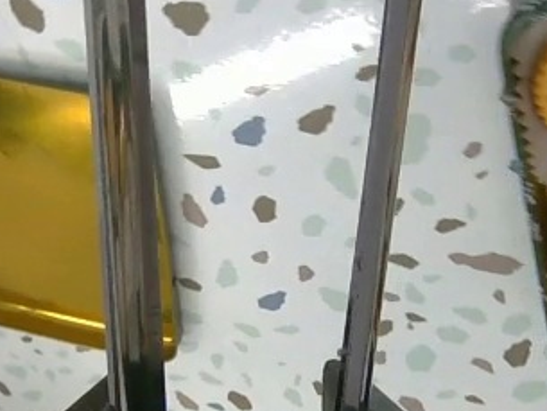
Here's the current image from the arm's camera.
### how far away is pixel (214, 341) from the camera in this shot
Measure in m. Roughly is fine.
0.42 m

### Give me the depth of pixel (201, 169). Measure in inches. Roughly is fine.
14 in

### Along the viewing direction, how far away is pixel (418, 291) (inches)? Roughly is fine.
14 in

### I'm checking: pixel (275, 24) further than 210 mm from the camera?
Yes

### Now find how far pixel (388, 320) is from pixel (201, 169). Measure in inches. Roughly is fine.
5 in

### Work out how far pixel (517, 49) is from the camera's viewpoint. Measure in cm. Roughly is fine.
22 cm

